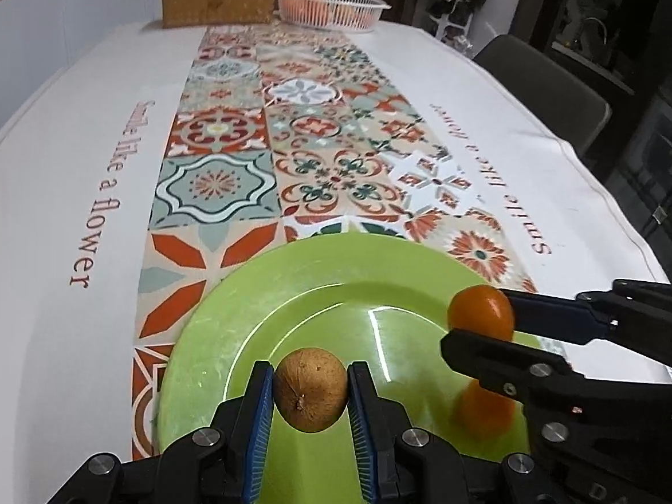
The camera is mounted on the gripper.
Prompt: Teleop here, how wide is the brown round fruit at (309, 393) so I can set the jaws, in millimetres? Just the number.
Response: 24

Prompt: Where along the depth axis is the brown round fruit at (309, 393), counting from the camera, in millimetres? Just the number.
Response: 106

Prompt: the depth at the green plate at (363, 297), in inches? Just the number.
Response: 8.1

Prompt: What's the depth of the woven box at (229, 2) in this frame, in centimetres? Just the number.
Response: 56.5

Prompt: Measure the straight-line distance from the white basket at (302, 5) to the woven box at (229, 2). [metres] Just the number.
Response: 0.159

